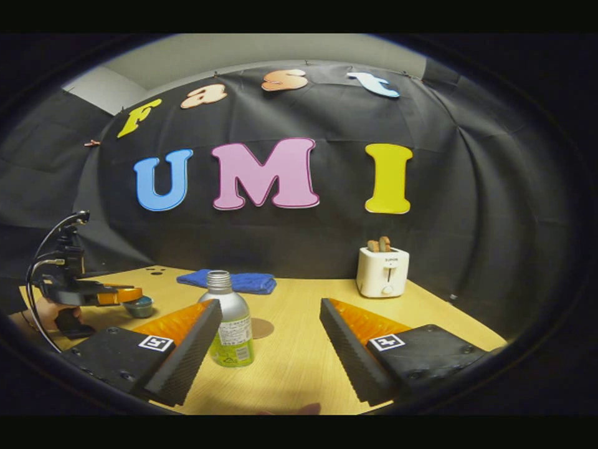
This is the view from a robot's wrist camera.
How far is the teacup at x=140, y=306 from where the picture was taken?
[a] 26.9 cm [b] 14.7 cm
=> [a] 26.9 cm
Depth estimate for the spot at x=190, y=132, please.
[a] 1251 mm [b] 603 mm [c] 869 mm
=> [b] 603 mm
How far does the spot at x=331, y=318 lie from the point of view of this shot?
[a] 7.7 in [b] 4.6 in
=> [b] 4.6 in
